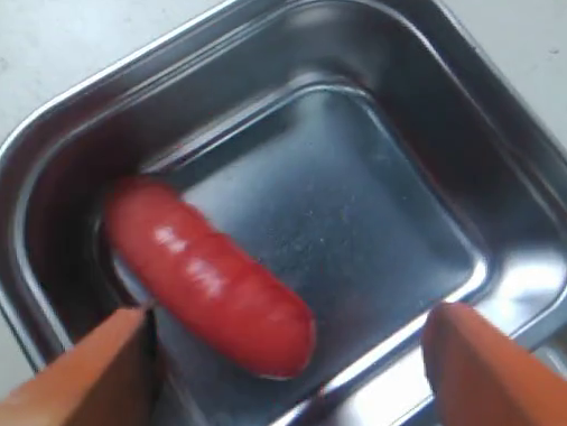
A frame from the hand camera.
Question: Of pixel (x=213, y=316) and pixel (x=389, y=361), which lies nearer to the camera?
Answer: That would be pixel (x=213, y=316).

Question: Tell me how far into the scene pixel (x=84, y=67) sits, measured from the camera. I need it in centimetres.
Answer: Estimated at 22.5 cm.

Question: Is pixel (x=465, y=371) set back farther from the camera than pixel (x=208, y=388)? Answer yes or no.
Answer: no

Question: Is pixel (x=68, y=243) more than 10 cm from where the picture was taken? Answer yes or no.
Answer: yes

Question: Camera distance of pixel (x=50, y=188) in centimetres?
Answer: It's 18.2 cm away.

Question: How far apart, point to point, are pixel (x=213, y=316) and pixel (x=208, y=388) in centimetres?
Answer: I get 4.1 cm.

